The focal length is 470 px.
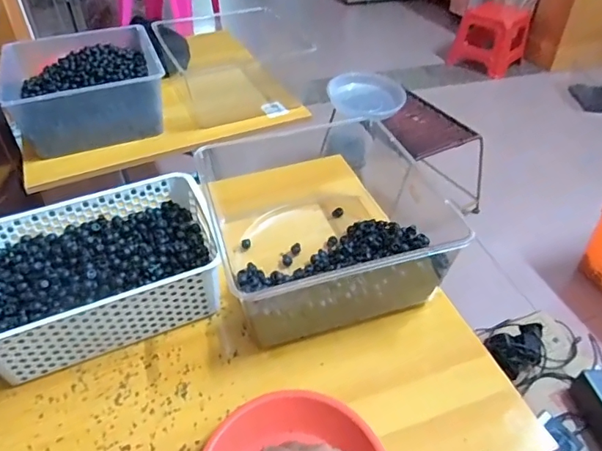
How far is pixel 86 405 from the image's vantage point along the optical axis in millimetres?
565

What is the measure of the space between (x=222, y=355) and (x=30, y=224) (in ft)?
1.063

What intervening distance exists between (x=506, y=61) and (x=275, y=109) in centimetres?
161.0

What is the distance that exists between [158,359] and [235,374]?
100 mm

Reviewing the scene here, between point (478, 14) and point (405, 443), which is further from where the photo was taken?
point (478, 14)

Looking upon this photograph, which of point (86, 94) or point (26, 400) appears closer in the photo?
point (26, 400)

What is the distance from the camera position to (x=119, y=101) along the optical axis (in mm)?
920

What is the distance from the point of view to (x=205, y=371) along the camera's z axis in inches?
23.41

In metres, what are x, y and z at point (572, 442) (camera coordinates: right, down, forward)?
(0.407, 0.325, 0.739)

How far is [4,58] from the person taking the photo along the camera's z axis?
0.980 metres

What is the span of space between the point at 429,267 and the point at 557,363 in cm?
48.4

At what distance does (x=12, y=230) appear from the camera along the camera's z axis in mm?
640

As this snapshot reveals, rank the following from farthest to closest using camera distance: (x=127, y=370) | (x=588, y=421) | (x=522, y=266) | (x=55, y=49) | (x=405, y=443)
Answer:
(x=522, y=266)
(x=55, y=49)
(x=588, y=421)
(x=127, y=370)
(x=405, y=443)

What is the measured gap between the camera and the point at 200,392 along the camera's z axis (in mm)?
576

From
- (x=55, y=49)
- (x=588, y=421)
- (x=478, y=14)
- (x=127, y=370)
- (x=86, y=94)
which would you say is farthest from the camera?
(x=478, y=14)

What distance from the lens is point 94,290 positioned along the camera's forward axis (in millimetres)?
585

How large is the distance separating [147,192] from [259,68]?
64.2 centimetres

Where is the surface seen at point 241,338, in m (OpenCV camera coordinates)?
(-0.078, 0.146, 0.623)

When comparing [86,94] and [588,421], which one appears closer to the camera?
[588,421]

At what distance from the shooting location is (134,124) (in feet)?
3.124

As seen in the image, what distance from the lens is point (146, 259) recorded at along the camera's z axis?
62.0 centimetres

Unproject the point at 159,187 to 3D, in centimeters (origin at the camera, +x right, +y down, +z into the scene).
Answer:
(-21.3, -5.9, 70.5)

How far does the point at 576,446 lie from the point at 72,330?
73.6 centimetres
